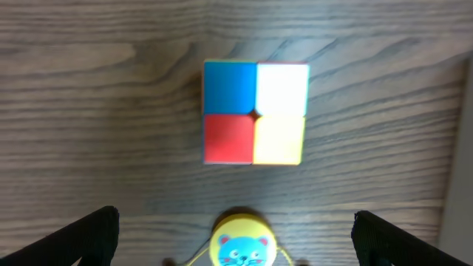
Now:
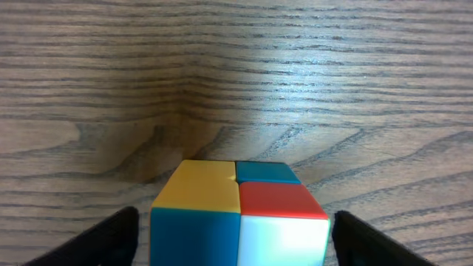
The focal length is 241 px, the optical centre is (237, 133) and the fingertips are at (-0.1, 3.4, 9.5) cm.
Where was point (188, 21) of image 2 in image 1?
out of view
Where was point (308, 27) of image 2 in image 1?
out of view
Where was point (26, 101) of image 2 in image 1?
[97, 30]
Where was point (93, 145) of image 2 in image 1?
[146, 61]
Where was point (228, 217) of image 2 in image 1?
[249, 65]
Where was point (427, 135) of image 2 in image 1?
[383, 42]
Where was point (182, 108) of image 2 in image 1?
[208, 28]
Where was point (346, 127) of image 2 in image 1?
[324, 38]
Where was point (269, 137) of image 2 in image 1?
[270, 48]
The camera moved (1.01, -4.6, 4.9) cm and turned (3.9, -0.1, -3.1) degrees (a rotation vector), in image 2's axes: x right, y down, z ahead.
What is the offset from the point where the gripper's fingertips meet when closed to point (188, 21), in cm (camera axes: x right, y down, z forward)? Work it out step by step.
Match in image 1: out of view, so can't triangulate
Depth by eye ≈ 10.4 cm
Right of the camera = (x − centre x) × depth / focal length = (188 − 237) × 10.4 / 241 = -2.1 cm
Down from the camera = (y − centre y) × depth / focal length = (21 − 133) × 10.4 / 241 = -4.8 cm
Offset = (right, down, depth) − fingertips = (-2.1, -4.8, 10.4) − (-0.1, 3.4, 9.5) = (-2.0, -8.2, 0.9) cm
Between the fingers? no
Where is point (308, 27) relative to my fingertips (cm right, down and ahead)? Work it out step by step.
Match in image 1: out of view, so can't triangulate
Depth by eye ≈ 10.6 cm
Right of the camera = (x − centre x) × depth / focal length = (308 − 237) × 10.6 / 241 = 3.1 cm
Down from the camera = (y − centre y) × depth / focal length = (27 − 133) × 10.6 / 241 = -4.7 cm
Offset = (right, down, depth) − fingertips = (3.1, -4.7, 10.6) − (-0.1, 3.4, 9.5) = (3.2, -8.1, 1.1) cm
Between the fingers? no
